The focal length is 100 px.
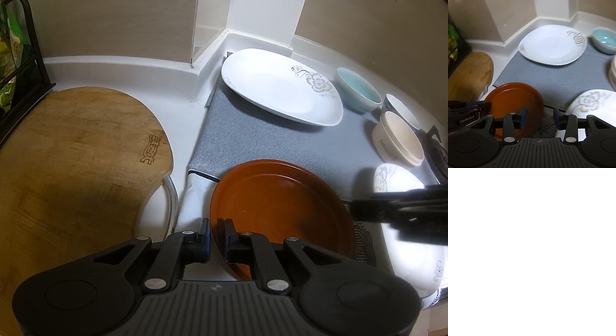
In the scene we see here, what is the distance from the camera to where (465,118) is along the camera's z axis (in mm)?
138

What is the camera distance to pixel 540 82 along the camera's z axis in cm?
26.7

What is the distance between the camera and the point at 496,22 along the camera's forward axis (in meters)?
0.261

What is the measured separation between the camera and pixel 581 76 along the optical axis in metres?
0.251

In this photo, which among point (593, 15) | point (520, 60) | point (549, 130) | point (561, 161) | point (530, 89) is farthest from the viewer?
point (593, 15)

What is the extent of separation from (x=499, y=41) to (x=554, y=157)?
1.180 ft

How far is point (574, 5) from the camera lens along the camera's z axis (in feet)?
1.143

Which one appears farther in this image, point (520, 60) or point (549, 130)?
point (520, 60)

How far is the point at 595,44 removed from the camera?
0.915 feet

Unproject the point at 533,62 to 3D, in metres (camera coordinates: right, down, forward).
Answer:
(0.004, -0.064, 0.312)

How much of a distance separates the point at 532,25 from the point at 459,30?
0.414 m

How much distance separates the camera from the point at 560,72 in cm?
27.1

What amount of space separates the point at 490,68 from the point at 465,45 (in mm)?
289

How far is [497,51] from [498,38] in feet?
0.185

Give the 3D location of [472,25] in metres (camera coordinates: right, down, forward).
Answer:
(-0.251, -0.238, 0.326)

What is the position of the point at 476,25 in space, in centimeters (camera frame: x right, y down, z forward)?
(-21.5, -22.0, 31.2)

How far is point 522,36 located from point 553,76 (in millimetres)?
210

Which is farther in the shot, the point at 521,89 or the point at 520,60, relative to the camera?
the point at 520,60

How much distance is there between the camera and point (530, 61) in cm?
31.8

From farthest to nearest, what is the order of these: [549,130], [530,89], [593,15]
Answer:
[593,15] > [530,89] > [549,130]

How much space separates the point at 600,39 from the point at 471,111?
42.7 centimetres

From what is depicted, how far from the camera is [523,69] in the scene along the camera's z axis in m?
0.304

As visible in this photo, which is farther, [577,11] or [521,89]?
[577,11]
